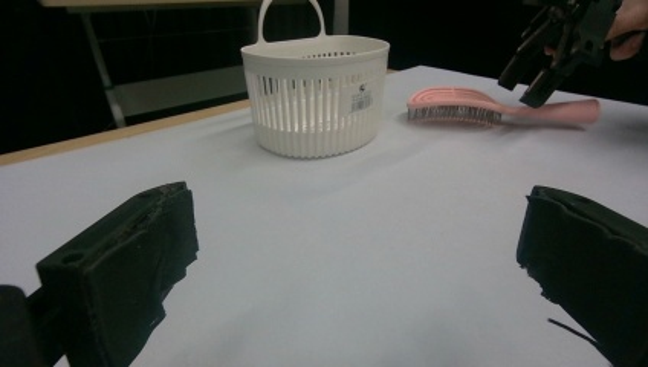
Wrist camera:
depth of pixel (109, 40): 150.4 centimeters
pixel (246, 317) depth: 18.2 centimeters
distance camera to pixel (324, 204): 27.6 centimeters
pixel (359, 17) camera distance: 153.3 centimeters
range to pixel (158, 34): 163.7 centimeters
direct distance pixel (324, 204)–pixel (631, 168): 30.7 centimeters
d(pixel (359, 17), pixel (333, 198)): 148.4 centimeters
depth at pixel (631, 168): 32.4 centimeters
